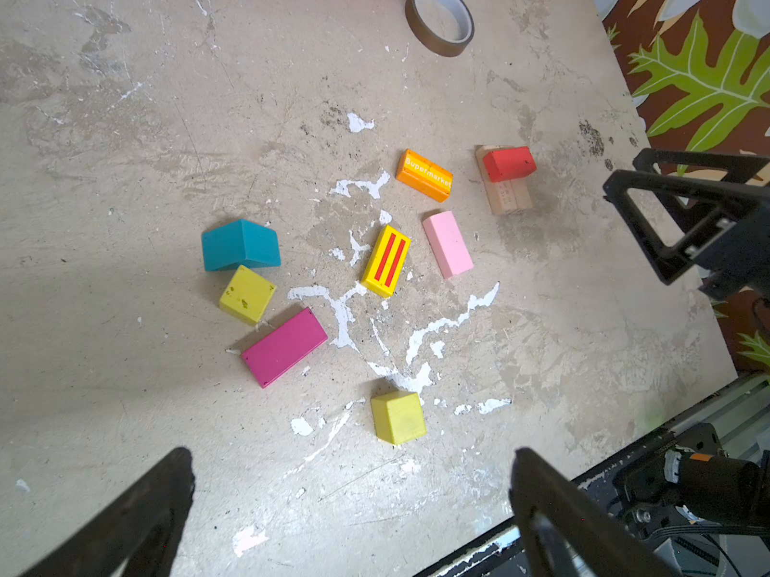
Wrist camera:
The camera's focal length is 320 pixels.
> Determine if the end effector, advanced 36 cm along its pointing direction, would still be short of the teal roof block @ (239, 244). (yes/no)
no
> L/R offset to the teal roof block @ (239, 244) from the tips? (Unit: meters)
0.079 m to the left
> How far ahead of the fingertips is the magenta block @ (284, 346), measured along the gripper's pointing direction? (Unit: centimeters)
13.8 cm
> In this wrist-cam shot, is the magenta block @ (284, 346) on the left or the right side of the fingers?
left
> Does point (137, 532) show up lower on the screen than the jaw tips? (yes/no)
yes
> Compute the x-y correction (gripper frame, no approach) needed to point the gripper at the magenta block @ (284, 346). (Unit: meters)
0.048 m to the left and 0.061 m down
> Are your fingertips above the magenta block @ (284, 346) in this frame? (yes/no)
no
